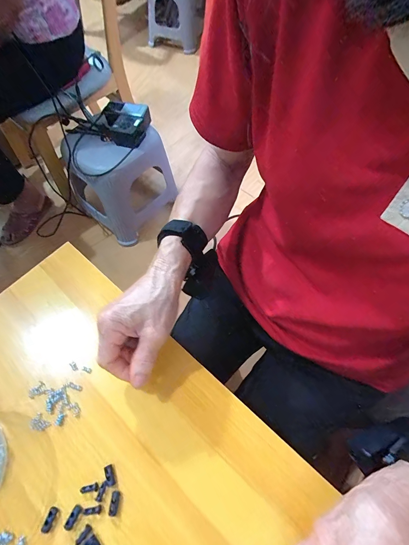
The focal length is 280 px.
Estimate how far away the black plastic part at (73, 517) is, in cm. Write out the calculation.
Edges: (80, 505), (66, 530)
Actual size: about 2.7 cm
Size in the image = sqrt((80 - 66)^2 + (530 - 505)^2) = 29 px
Depth = focal length * actual size / size in the image = 280 * 2.7 / 29 = 26.1 cm
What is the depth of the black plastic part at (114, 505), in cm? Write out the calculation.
Edges: (117, 490), (112, 517)
Actual size: about 2.6 cm
Size in the image = sqrt((117 - 112)^2 + (517 - 490)^2) = 27 px
Depth = focal length * actual size / size in the image = 280 * 2.6 / 27 = 27.0 cm
